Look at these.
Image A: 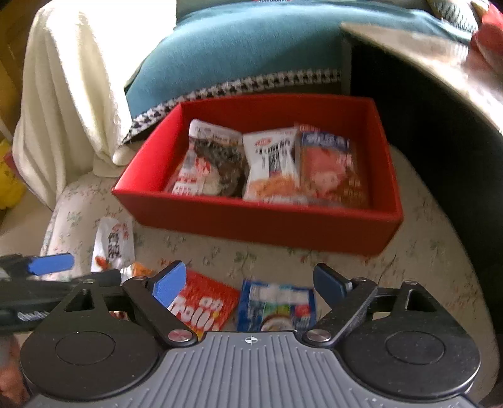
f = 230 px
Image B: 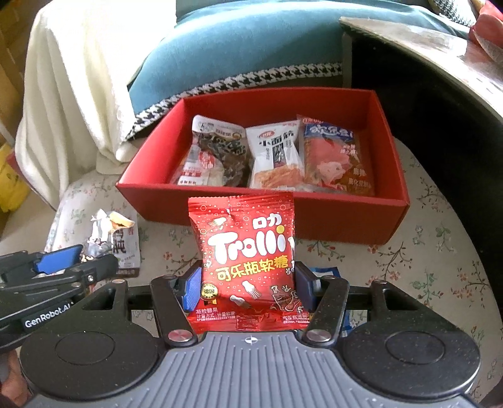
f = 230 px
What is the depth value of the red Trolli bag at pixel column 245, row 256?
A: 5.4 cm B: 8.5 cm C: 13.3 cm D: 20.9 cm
C
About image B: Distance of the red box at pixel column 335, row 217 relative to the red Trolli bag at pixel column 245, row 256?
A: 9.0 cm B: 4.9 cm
A
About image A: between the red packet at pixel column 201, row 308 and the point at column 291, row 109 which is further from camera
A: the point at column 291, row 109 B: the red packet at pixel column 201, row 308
A
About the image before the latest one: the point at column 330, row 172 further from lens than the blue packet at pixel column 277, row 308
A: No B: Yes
B
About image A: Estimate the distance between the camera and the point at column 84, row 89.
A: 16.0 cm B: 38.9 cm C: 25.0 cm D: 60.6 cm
C
